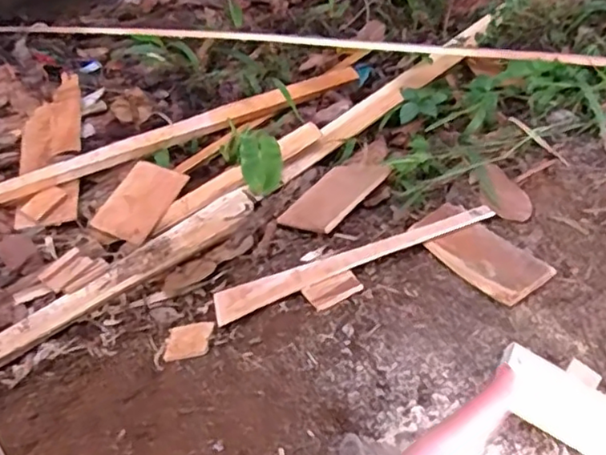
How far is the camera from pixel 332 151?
1.089 m

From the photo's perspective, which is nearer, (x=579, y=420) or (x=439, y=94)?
(x=579, y=420)

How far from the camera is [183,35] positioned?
4.409ft

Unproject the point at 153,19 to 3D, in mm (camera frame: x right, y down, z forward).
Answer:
(-378, -526, 1586)

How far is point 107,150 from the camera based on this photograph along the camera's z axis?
1.123 meters

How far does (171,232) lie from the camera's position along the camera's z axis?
1.029 metres

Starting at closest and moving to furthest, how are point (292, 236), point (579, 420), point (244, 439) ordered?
point (579, 420)
point (244, 439)
point (292, 236)

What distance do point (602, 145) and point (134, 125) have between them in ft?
2.702

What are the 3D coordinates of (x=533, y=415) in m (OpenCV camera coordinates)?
(0.221, 0.180, 0.602)

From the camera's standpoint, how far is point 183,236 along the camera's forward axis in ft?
3.287

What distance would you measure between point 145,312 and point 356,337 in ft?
1.060

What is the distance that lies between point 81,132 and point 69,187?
144 millimetres

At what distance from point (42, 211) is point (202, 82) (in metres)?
0.426

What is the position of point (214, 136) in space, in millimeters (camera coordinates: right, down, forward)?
(-170, -174, 1200)

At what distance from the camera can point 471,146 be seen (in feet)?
3.255

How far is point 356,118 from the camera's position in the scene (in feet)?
3.765

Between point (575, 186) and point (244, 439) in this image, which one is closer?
point (244, 439)

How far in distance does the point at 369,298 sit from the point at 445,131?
39.7cm

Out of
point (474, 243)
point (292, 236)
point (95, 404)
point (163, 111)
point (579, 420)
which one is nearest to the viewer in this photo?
point (579, 420)

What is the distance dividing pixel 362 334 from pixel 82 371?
0.374m

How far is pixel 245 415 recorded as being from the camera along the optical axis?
2.324ft

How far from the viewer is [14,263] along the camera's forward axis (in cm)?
101.3

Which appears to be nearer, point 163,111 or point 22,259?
point 22,259
